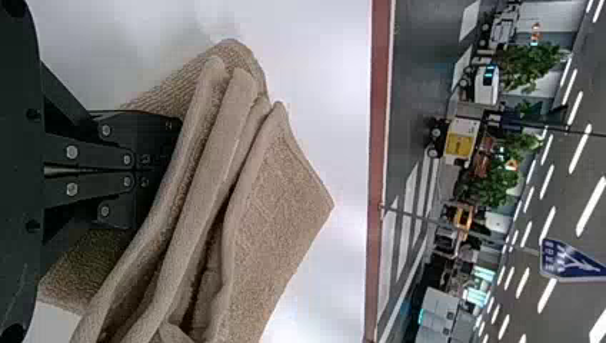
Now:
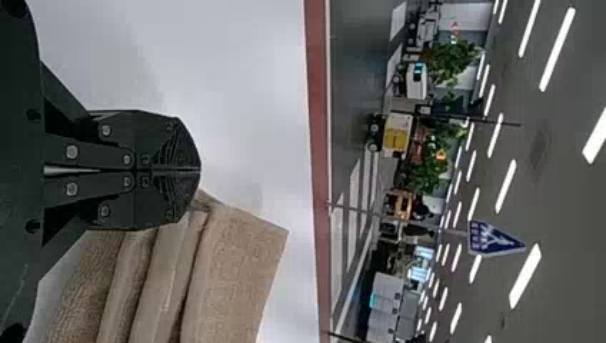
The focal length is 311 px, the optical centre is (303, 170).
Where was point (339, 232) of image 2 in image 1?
[390, 238]
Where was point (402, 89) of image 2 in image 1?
[469, 93]
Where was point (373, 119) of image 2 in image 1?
[436, 123]
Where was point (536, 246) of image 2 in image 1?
out of view
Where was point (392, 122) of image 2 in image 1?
[456, 127]
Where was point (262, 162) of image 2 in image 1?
[320, 102]
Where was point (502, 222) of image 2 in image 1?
[584, 247]
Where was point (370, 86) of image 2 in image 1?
[435, 88]
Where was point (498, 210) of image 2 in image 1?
[579, 233]
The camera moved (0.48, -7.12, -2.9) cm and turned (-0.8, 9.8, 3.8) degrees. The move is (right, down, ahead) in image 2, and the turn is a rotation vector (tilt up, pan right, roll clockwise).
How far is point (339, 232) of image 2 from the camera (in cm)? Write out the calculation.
In image 1: (390, 238)
Lens distortion: small
With the camera's turn undone = (390, 238) rotated by (0.8, -9.8, -3.8) degrees = (339, 227)
Shift in y = 227 - 232 = -5 px, too small to triangulate
Estimated depth ~ 467.0 cm
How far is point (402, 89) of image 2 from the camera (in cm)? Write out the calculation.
In image 1: (469, 93)
Lens distortion: small
With the camera's turn undone = (469, 93) rotated by (0.8, -9.8, -3.8) degrees = (401, 85)
Shift in y = 85 - 89 = -4 px, too small to triangulate
Estimated depth ~ 700.8 cm
